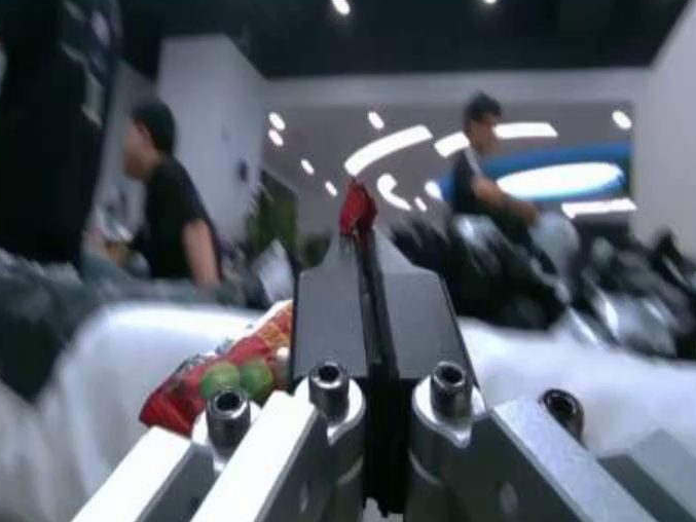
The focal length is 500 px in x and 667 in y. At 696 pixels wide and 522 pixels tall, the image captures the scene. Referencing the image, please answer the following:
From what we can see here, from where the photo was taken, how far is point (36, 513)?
39.5cm

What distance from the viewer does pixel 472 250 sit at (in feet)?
3.004

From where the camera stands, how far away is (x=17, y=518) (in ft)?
1.317

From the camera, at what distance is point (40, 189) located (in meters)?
1.178

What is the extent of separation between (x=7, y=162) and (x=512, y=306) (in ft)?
3.827

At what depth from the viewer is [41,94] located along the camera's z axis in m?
1.172

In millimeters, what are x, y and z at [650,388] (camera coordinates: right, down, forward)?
(220, 70, 379)

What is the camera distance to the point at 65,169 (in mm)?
1211

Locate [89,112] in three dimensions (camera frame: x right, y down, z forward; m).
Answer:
(-0.675, -0.292, 1.264)

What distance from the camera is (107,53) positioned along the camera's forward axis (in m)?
1.306

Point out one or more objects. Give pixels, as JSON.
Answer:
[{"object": "red snack wrapper", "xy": [232, 370]}]

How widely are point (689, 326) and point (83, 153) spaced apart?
130.3 centimetres

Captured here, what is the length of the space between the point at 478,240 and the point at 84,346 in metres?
0.699

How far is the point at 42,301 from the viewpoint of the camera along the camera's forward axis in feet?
1.582
